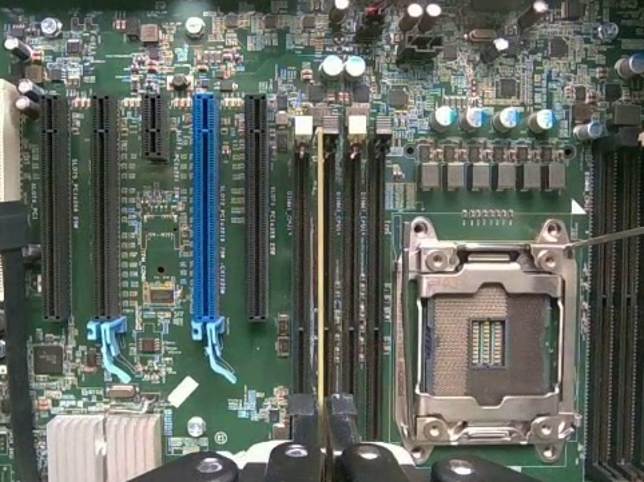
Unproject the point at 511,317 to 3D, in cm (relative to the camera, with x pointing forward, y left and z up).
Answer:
(22.2, -7.8, -3.1)

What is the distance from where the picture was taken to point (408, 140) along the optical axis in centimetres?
22.0

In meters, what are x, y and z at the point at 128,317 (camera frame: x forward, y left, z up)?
(0.213, 0.080, -0.032)

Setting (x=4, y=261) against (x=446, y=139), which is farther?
(x=446, y=139)

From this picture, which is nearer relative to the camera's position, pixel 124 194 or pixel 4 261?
pixel 4 261

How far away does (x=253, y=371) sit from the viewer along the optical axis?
0.217 meters

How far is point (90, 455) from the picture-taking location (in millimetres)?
203

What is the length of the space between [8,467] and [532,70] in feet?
0.903

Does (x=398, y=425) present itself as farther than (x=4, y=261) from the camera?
Yes

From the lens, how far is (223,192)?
0.214 meters

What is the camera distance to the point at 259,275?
0.682 feet

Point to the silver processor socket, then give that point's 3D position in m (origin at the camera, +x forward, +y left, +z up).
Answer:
(484, 335), at (0.223, -0.067, -0.039)

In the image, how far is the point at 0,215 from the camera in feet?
0.611

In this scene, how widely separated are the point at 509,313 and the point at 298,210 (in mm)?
97

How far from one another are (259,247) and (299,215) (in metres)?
0.022

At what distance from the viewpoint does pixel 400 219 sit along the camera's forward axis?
0.723 feet

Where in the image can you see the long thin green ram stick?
(321, 274)

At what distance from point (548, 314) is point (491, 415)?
0.048 meters

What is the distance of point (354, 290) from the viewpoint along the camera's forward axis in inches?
8.55
